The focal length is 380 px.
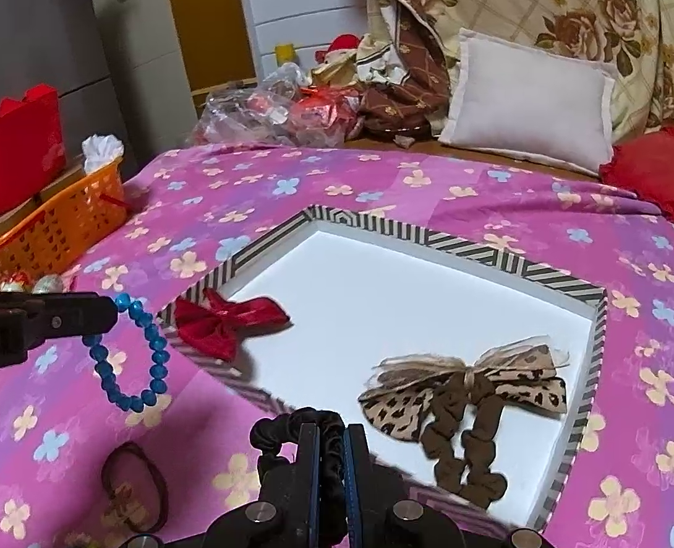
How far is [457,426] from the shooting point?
0.716 ft

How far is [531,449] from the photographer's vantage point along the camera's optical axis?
20.4 centimetres

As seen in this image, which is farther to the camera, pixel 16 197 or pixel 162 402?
pixel 16 197

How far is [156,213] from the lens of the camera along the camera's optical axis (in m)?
0.608

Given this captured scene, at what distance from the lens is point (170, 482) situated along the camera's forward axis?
21.2 centimetres

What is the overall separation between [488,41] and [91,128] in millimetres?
1314

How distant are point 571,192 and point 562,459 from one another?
409 mm

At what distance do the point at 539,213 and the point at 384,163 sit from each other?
28.7 centimetres

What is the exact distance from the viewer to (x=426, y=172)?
0.585 m

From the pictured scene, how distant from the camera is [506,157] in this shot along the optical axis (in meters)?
0.770

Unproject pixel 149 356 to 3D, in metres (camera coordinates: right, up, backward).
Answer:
(-0.174, -0.071, -0.317)

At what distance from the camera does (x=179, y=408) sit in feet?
0.868

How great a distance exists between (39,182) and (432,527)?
0.673 metres

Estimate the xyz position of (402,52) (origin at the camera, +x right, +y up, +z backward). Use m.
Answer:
(0.163, 0.561, -0.831)

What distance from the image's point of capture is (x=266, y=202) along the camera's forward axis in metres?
0.565

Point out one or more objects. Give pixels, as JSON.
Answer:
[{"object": "black scrunchie", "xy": [297, 425]}, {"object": "blue bead bracelet", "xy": [127, 350]}]

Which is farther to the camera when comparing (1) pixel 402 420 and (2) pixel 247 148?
(2) pixel 247 148

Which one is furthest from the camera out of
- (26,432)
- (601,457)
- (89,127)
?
(89,127)
